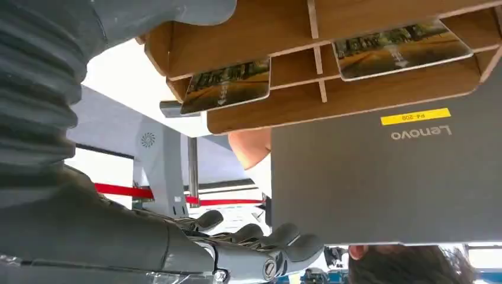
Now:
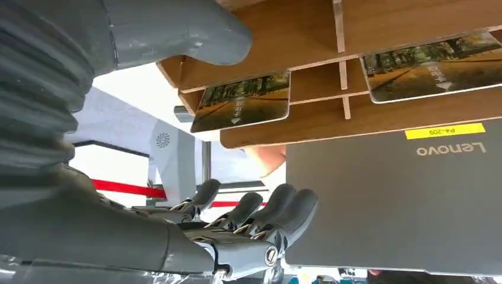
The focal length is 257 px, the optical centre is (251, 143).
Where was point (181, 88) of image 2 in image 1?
[169, 76]
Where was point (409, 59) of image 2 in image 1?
[374, 43]
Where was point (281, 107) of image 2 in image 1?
[263, 88]
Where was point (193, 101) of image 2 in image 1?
[181, 89]
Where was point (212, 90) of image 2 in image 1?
[198, 77]
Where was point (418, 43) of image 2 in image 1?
[381, 29]
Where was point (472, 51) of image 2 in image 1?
[425, 35]
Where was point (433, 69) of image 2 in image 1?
[393, 51]
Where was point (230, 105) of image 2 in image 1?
[216, 89]
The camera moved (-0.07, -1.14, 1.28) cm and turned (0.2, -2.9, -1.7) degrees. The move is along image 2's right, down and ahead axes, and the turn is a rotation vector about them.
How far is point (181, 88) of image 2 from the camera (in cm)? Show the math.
Match in image 1: (169, 76)
Lens distortion: small
With the camera's turn undone = (169, 76) rotated by (-0.2, 2.9, 1.7) degrees = (185, 76)
Shift in y = 76 - 88 = -12 px
Pixels from centre = 76 - 143 = -67 px
Depth = (focal length * move down - pixels from centre * move ahead) / shift = (257 * (-1.14) - (-67) * 1.28) / (-12) = (-292.98 - (-85.76)) / (-12) = -207.22 / (-12) = 17.3 cm
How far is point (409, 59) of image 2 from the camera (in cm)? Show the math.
Match in image 1: (374, 43)
Lens distortion: small
With the camera's turn undone = (374, 43) rotated by (-0.2, 2.9, 1.7) degrees = (393, 45)
Shift in x = 393 - 409 = -16 px
Pixels from centre = 393 - 251 = 142 px
Depth = (focal length * move right - pixels from centre * move ahead) / shift = (257 * (-0.07) - 142 * 1.28) / (-16) = (-17.99 - 181.76) / (-16) = -199.75 / (-16) = 12.5 cm
